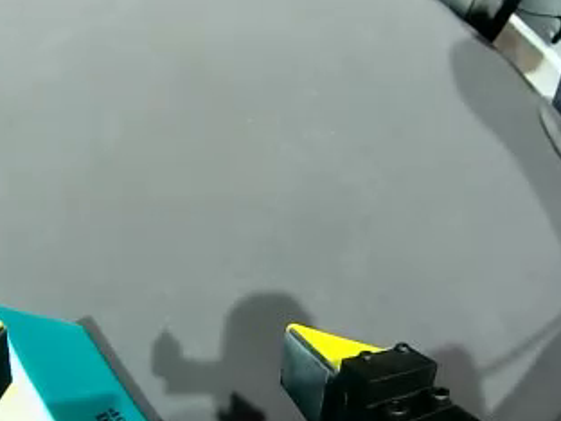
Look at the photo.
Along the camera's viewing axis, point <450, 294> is 33.2 centimeters out.
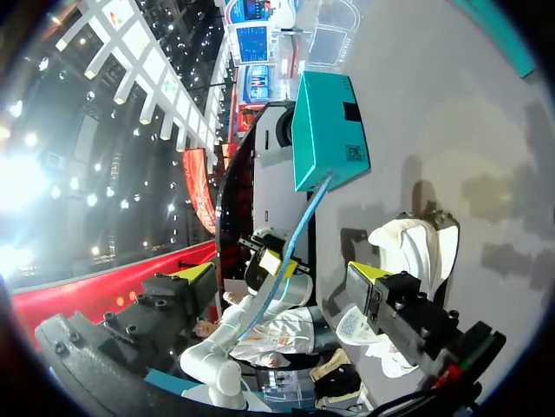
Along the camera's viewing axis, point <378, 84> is 30.4 centimeters out.
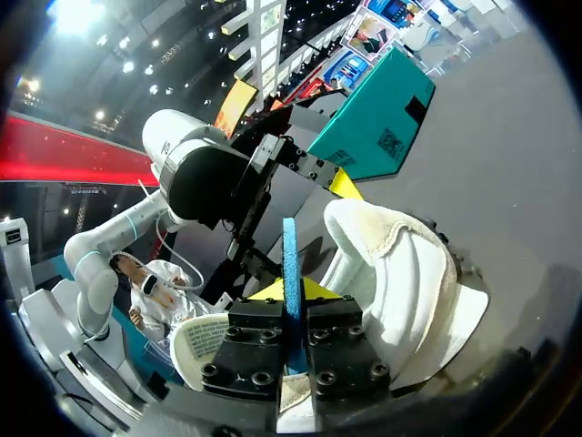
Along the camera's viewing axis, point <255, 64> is 533.4 centimeters out.
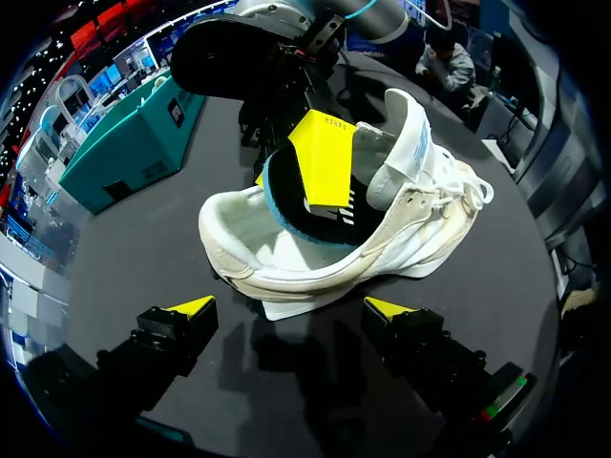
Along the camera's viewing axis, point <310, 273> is 11.1 centimeters out.
